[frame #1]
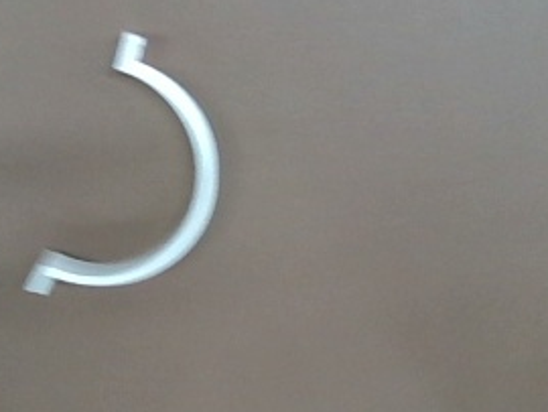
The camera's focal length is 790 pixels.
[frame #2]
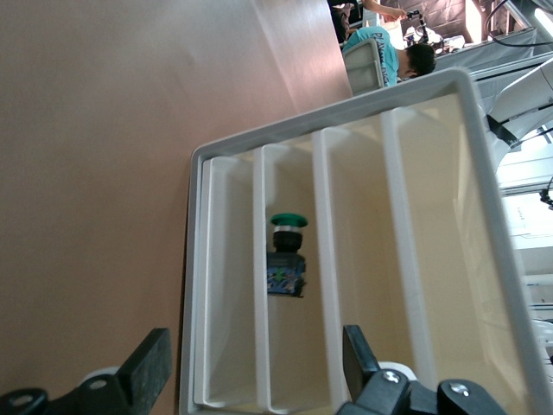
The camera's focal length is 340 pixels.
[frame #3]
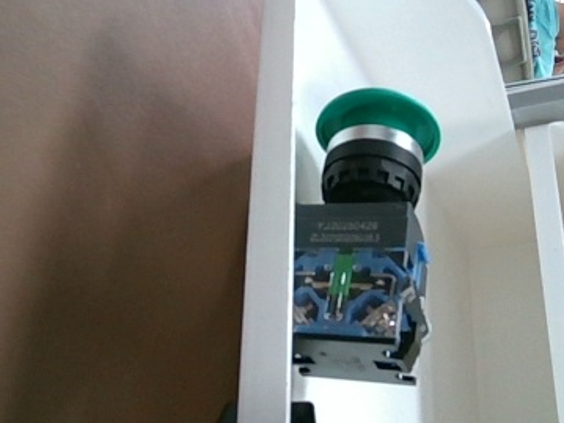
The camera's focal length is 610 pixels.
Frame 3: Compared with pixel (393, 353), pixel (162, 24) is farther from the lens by 122 millimetres.
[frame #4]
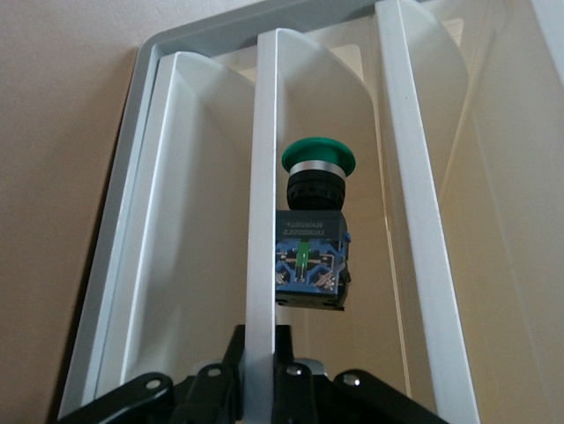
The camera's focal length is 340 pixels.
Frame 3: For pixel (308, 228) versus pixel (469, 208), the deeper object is pixel (469, 208).
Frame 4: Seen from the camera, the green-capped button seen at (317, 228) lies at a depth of 156 millimetres.
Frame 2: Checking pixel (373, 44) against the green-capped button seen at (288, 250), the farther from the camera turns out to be pixel (373, 44).
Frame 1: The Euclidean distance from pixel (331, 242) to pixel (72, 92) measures 213 millimetres.
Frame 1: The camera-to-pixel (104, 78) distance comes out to 535 millimetres.
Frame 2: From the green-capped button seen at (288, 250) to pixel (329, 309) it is 76 millimetres.
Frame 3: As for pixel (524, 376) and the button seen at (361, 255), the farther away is pixel (524, 376).
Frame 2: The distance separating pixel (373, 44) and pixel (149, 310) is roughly 2028 millimetres.
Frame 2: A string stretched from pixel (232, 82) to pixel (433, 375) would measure 452 millimetres.
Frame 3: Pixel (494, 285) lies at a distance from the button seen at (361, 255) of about 237 millimetres.
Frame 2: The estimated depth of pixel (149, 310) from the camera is 302 millimetres.
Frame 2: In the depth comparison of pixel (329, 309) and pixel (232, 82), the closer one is pixel (329, 309).
